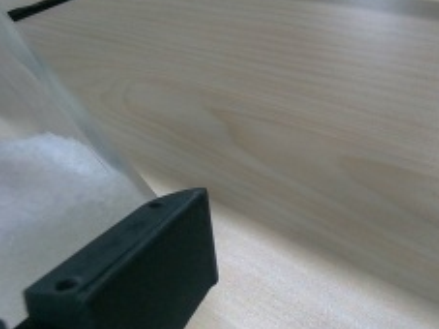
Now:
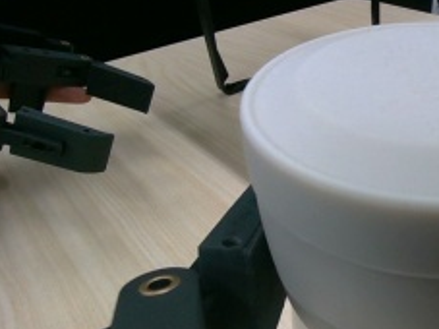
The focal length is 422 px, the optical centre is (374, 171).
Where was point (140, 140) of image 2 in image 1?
out of view
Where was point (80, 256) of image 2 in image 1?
out of view
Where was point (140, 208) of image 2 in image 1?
out of view
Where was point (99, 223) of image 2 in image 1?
out of view
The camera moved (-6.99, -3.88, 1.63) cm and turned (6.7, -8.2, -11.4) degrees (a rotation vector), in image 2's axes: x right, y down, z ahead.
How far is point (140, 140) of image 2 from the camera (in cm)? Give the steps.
Same point in image 1: out of view, so can't triangulate
Depth by eye ~ 26.8 cm
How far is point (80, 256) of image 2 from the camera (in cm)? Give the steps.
Same point in image 1: out of view, so can't triangulate
Depth by eye ~ 18.9 cm
